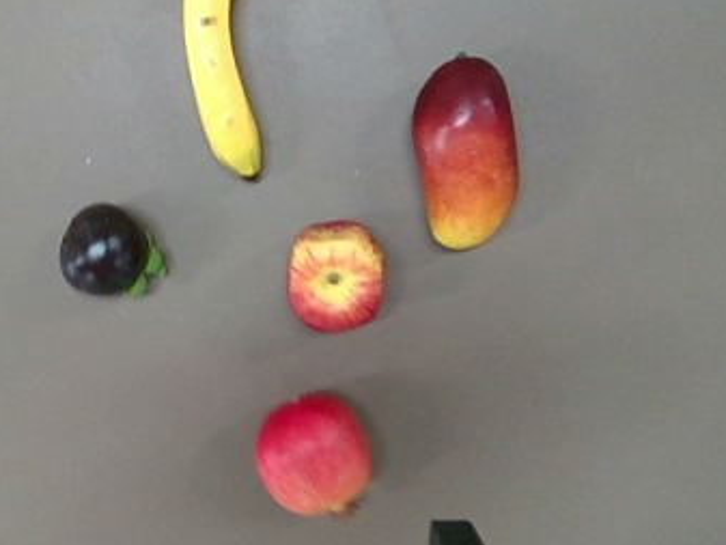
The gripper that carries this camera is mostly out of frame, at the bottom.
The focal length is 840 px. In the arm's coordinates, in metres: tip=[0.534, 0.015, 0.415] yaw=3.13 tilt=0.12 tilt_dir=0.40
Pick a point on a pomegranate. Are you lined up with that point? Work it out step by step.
Pomegranate: at (313, 464)
Where the gripper would land: (292, 242)
Gap right in the image: about 0.013 m
Gap up in the image: about -0.141 m
Image right, in the arm's axes = (cos(yaw), sin(yaw)) = (cos(3.13), sin(3.13)) = (-1.000, 0.012)
Image up, in the arm's axes = (-sin(yaw), cos(yaw)) = (-0.012, -1.000)
Move = gap right * image right + gap up * image up = 0.013 * (-1.000, 0.012) + (-0.141) * (-0.012, -1.000) = (-0.011, 0.141) m
Goal = tip + move = (0.534, 0.015) + (-0.011, 0.141) = (0.523, 0.156) m
Distance to move = sqrt((-0.011)^2 + 0.141^2) = 0.141 m
Lined up (within 0.02 m)? 0.141 >= 0.02, so no
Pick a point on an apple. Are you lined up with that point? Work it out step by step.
Apple: at (337, 255)
Where the gripper would land: (292, 242)
Gap right in the image: about 0.028 m
Gap up in the image: about -0.006 m
Image right, in the arm's axes = (cos(yaw), sin(yaw)) = (cos(3.13), sin(3.13)) = (-1.000, 0.012)
Image up, in the arm's axes = (-sin(yaw), cos(yaw)) = (-0.012, -1.000)
Move = gap right * image right + gap up * image up = 0.028 * (-1.000, 0.012) + (-0.006) * (-0.012, -1.000) = (-0.028, 0.006) m
Goal = tip + move = (0.534, 0.015) + (-0.028, 0.006) = (0.506, 0.021) m
Distance to move = sqrt((-0.028)^2 + 0.006^2) = 0.029 m
Lined up (within 0.02 m)? 0.029 >= 0.02, so no
